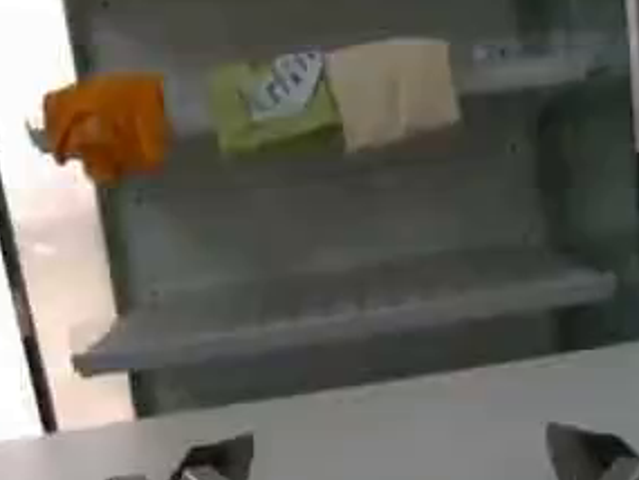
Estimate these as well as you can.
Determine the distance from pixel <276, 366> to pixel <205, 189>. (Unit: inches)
15.8
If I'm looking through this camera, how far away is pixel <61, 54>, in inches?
69.0
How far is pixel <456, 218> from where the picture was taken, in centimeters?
156.0
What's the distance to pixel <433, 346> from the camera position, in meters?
1.568
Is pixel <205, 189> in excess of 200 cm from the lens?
No.
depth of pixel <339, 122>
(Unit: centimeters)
116.5
